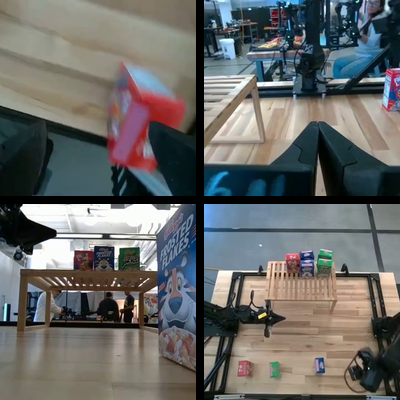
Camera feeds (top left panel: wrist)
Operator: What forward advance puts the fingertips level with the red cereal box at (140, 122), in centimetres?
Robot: 2.7
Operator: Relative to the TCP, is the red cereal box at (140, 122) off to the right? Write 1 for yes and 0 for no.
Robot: 1
